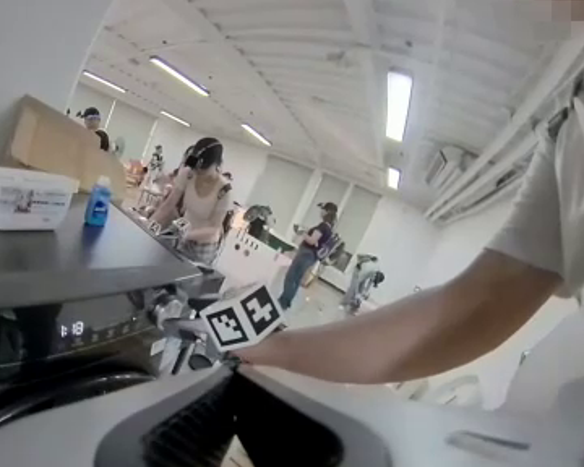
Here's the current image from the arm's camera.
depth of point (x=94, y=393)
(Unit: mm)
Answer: Approximately 251 millimeters.
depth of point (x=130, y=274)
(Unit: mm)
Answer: Approximately 341 millimeters.
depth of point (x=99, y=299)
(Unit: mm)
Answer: Approximately 257 millimeters.
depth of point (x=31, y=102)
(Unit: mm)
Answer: Approximately 751 millimeters.
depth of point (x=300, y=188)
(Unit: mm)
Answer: Approximately 4738 millimeters.
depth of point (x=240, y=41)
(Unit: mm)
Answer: Approximately 2411 millimeters.
